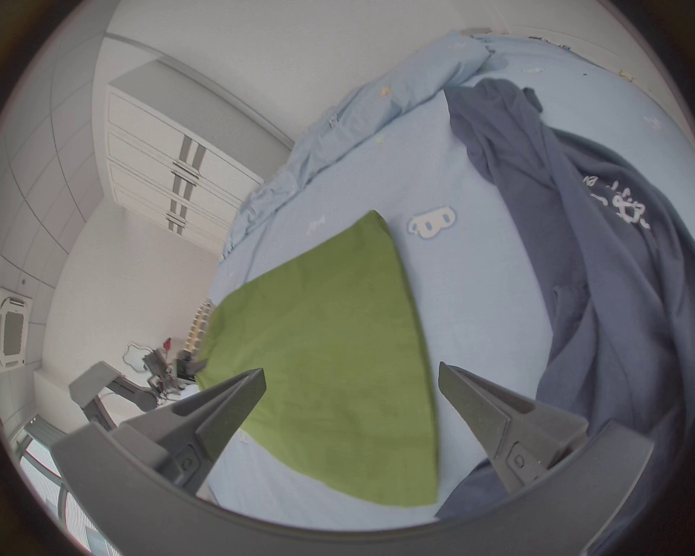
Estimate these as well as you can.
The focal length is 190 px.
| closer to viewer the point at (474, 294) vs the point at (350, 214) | The point at (474, 294) |
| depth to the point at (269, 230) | 576 mm |
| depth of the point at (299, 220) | 425 mm |
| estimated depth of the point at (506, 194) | 128 mm |
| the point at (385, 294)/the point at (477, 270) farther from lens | The point at (385, 294) |
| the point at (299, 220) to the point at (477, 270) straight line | 387 mm |
